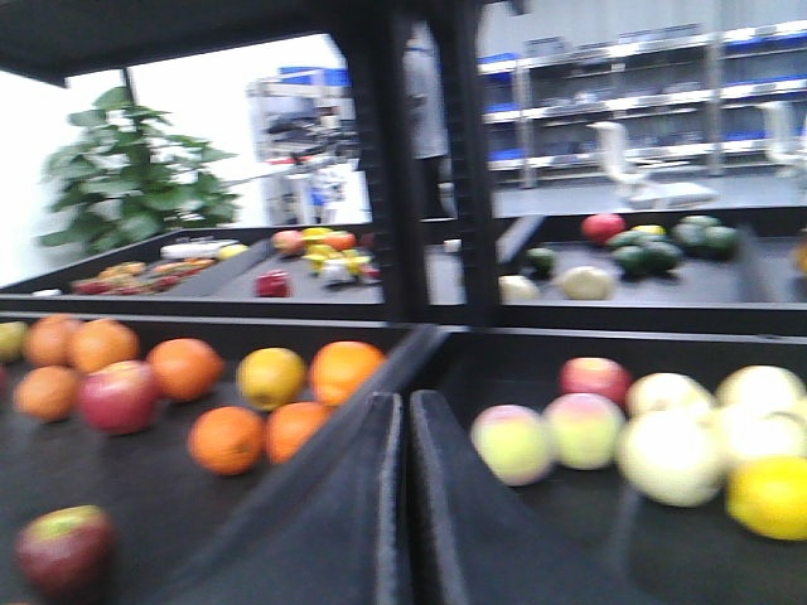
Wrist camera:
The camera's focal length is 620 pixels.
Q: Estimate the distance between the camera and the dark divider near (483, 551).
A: Approximately 2.7 inches.
